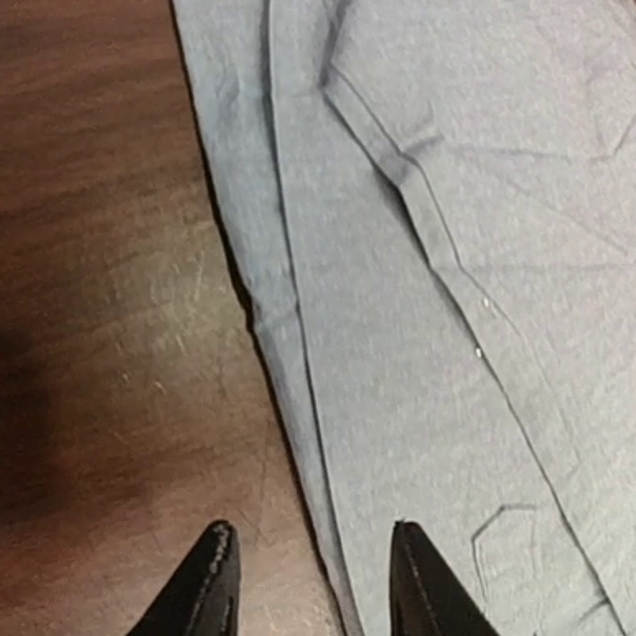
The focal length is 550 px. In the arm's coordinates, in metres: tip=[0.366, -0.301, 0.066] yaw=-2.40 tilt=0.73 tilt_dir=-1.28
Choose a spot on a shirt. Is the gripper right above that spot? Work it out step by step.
Shirt: at (493, 178)
Going straight down, the gripper lands at: (240, 489)
Offset right in the image ~ 0.081 m
Offset up in the image ~ 0.098 m
Image right, in the arm's axes = (cos(yaw), sin(yaw)) = (cos(-2.40), sin(-2.40)) = (-0.737, -0.675)
Image up, in the arm's axes = (-sin(yaw), cos(yaw)) = (0.675, -0.737)
Move = offset right * image right + offset up * image up = 0.081 * (-0.737, -0.675) + 0.098 * (0.675, -0.737) = (0.006, -0.127) m
Target = tip + move = (0.366, -0.301) + (0.006, -0.127) = (0.372, -0.428) m
Distance to move = sqrt(0.006**2 + (-0.127)**2) = 0.127 m
Lined up (within 0.02 m)? 0.127 >= 0.02, so no
